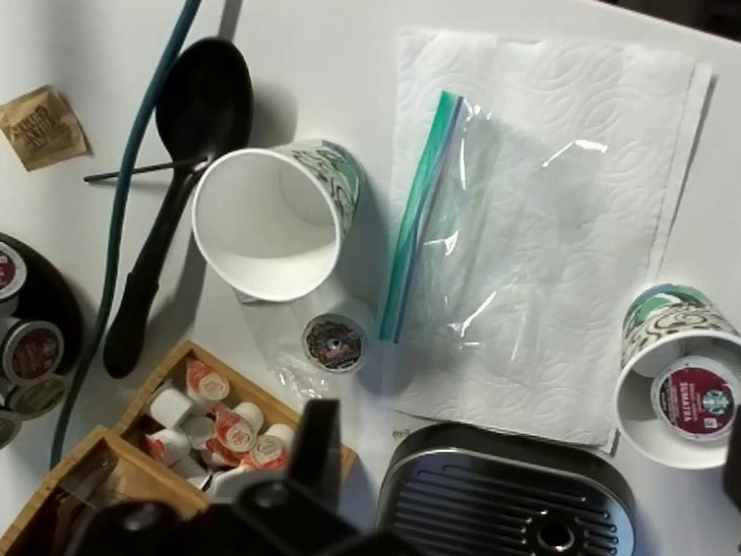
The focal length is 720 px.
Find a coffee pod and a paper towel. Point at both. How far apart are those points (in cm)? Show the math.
Coffee pod: at (695, 399), depth ≈ 41.8 cm
Paper towel: at (607, 172), depth ≈ 46.9 cm
Offset across the image ≈ 14.8 cm
Depth offset = 46.9 - 41.8 = 5.1 cm
Straight-line distance = sqrt(offset across the image^2 + depth offset^2) = sqrt(14.8^2 + 5.1^2) = 15.7 cm
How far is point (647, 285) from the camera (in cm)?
50.0
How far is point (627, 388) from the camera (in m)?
0.423
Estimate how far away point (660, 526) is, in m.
0.589
